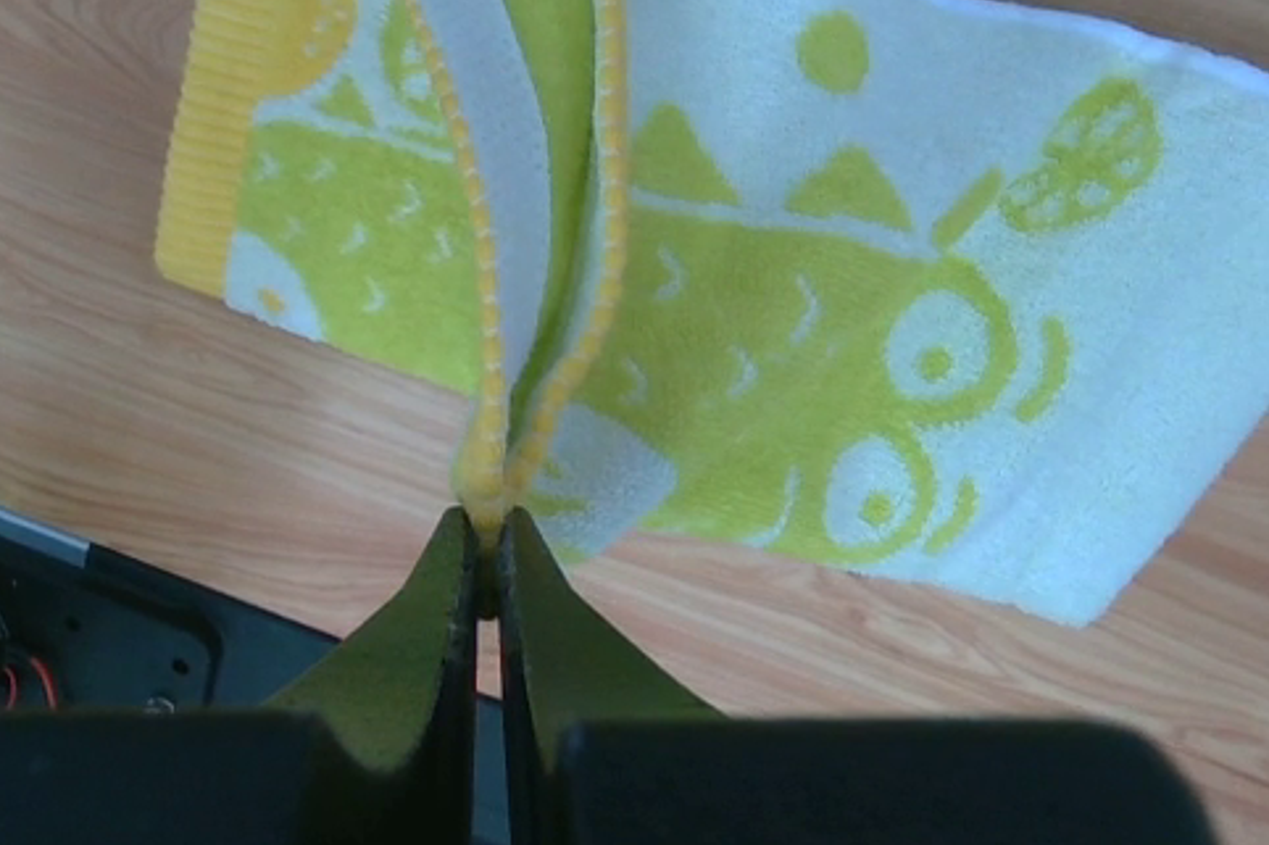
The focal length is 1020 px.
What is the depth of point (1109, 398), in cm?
23.2
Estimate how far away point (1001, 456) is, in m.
0.24
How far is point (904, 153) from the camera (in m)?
0.22
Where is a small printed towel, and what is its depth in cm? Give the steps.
Position in the image: (801, 251)
Endpoints: (196, 32), (1239, 444)
Size in pixels = sqrt((1239 - 196)^2 + (444 - 32)^2) = 1121 px
Physical size ≈ 26.4 cm
Depth = focal length * physical size / size in pixels = 1020 * 26.4 / 1121 = 24.0 cm
